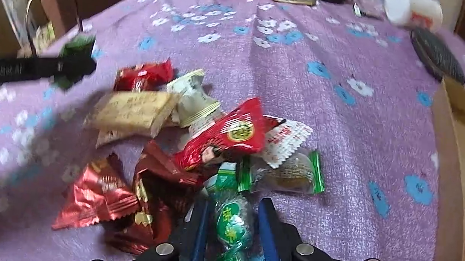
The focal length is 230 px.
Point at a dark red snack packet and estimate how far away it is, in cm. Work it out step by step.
Position in the image: (237, 134)
Opposite edges: (189, 170), (263, 118)
Size in pixels = sqrt((263 - 189)^2 + (170 - 118)^2) = 90 px
Actual size ≈ 5.1 cm
Depth = focal length * actual size / size in pixels = 230 * 5.1 / 90 = 13.0 cm
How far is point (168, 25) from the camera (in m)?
0.30
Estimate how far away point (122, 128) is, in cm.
15.6
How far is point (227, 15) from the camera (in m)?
0.32
